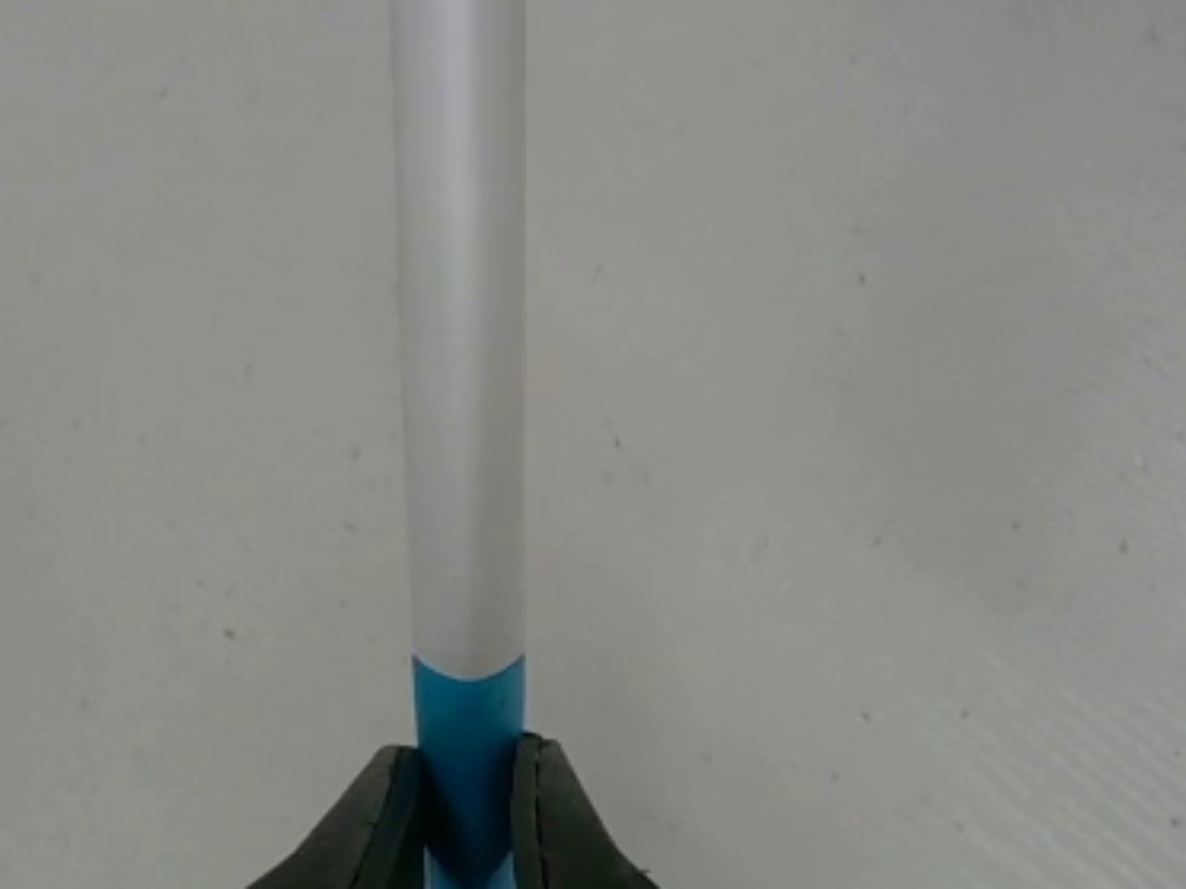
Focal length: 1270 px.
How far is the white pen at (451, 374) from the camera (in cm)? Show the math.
Actual size ≈ 1.2 cm
Opposite edges: (403, 374), (524, 374)
Size in the image = 524 − 403 = 121 px
Distance from the camera = focal length × actual size / size in the image = 1270 × 1.2 / 121 = 12.6 cm
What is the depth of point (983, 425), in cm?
27.0
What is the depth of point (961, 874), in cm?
26.7
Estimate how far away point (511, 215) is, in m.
0.124
